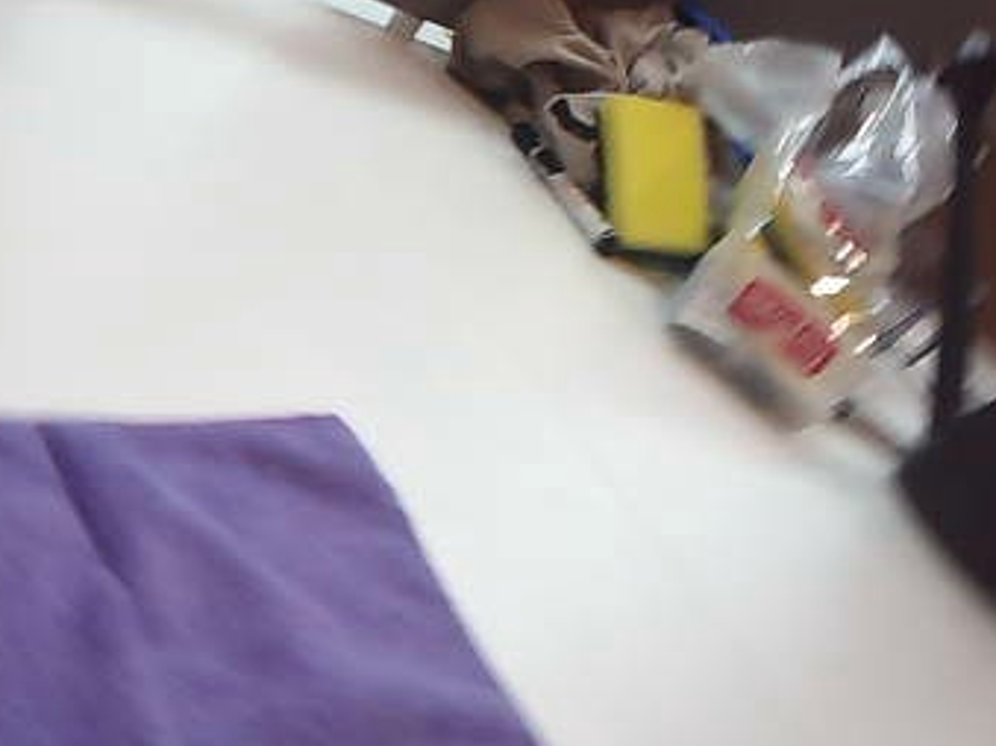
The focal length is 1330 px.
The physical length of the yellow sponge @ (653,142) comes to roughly 11.0 cm.
